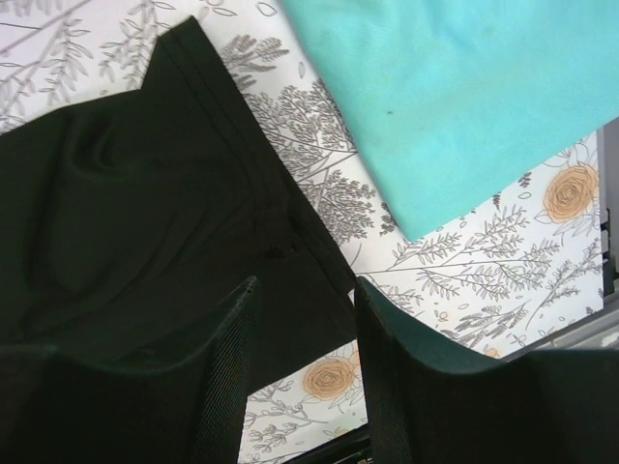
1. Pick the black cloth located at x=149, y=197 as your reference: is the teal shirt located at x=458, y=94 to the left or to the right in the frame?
Right.
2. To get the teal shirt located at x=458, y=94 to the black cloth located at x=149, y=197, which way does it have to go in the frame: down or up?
Down.
